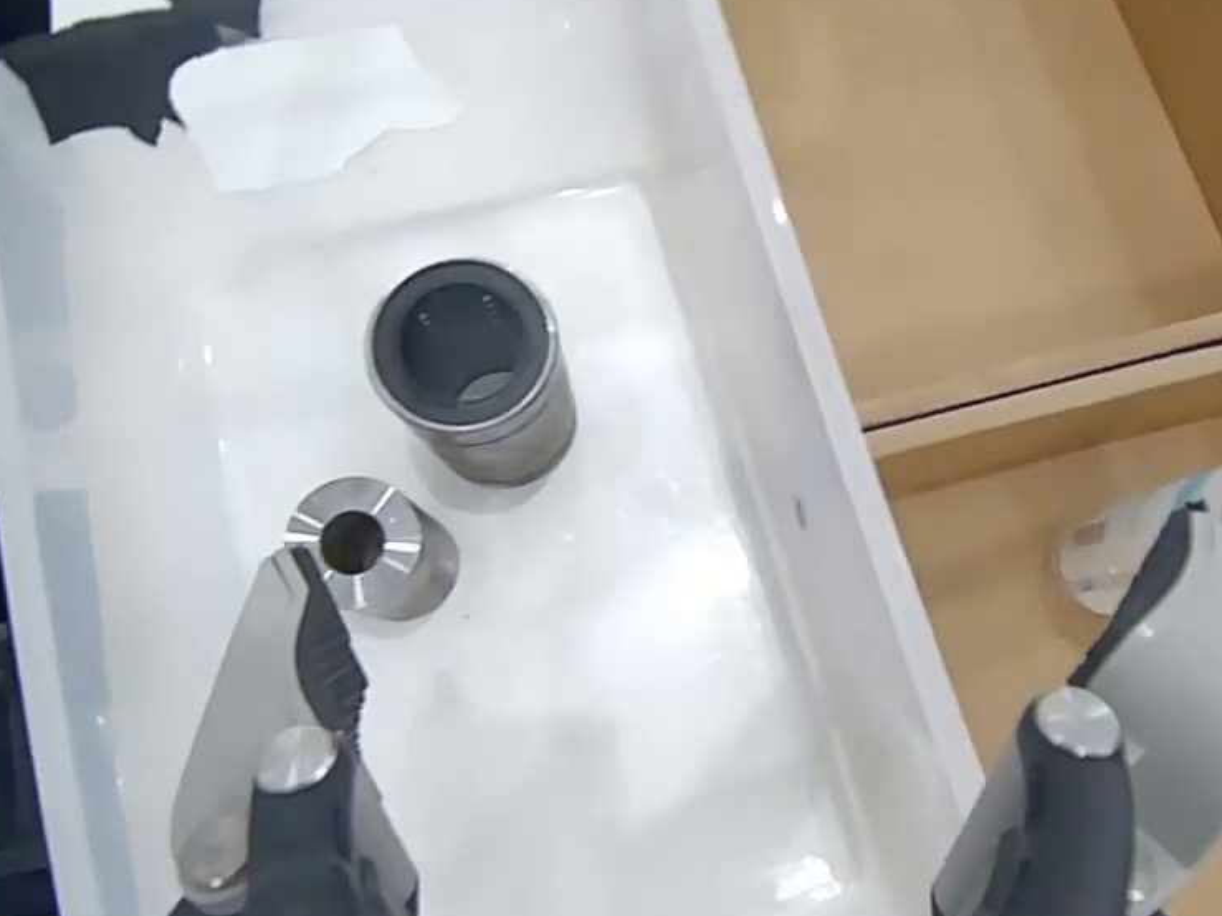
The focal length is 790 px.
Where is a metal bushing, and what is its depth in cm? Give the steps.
Position in the image: (463, 353)
Edges: (418, 434), (546, 305)
Apparent size = sqrt((546 - 418)**2 + (434 - 305)**2) = 182 px
True size ~ 4.9 cm
Depth = focal length * true size / apparent size = 790 * 4.9 / 182 = 21.3 cm
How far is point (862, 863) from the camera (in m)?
0.260
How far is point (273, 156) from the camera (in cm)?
24.0
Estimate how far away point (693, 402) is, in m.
0.285
